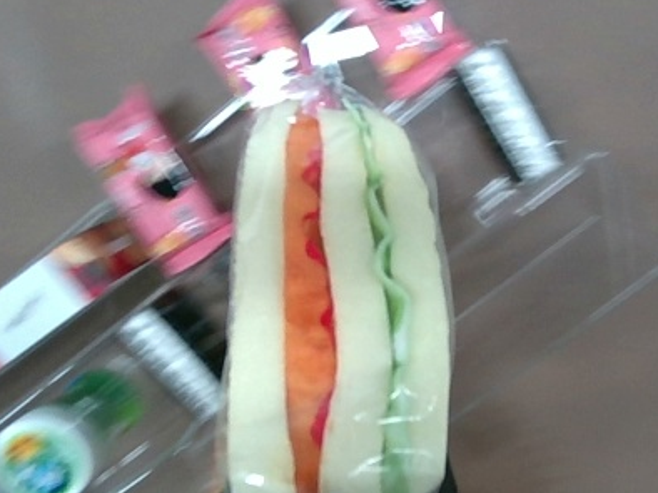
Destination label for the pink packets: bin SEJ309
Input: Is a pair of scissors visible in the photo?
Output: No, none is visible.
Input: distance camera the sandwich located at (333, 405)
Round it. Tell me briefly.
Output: 14 cm or so.
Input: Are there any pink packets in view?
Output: Yes, there are.
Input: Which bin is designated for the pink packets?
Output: Bin SEJ309
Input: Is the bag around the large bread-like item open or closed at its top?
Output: Closed
